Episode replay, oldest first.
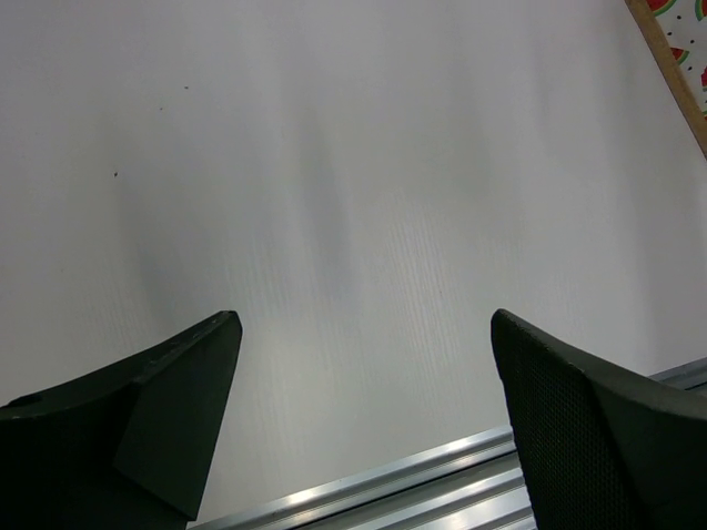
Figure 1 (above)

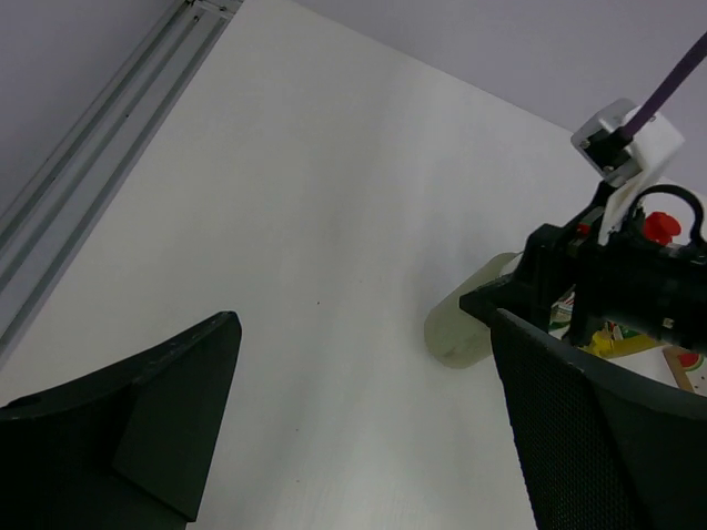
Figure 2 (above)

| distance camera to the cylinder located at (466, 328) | 38 centimeters. |
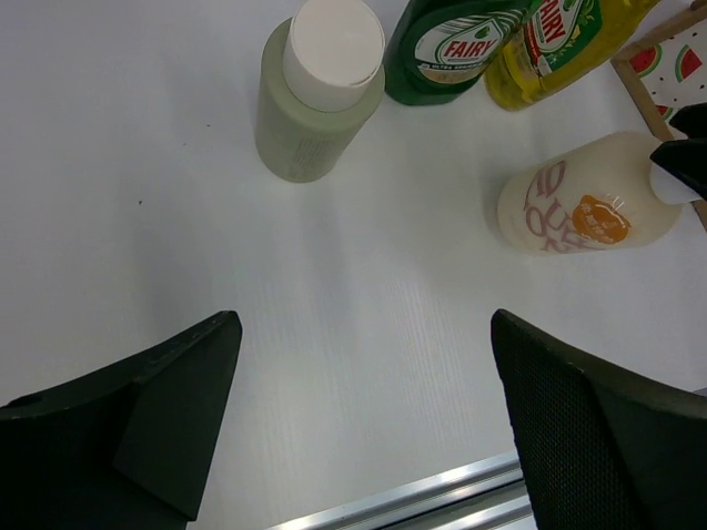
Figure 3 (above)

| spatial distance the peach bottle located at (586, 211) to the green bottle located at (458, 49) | 14 centimeters. |
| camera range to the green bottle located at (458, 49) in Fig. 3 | 30 centimeters. |
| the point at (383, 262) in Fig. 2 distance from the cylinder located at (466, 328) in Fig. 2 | 15 centimeters. |
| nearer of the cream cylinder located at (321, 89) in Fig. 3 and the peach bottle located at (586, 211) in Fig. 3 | The cream cylinder. |
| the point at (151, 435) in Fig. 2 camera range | 9 centimeters. |
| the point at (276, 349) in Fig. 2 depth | 42 centimeters. |
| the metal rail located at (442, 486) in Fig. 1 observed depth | 36 centimeters. |
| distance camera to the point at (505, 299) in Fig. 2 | 32 centimeters. |
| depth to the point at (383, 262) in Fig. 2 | 50 centimeters. |
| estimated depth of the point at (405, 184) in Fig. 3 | 37 centimeters. |
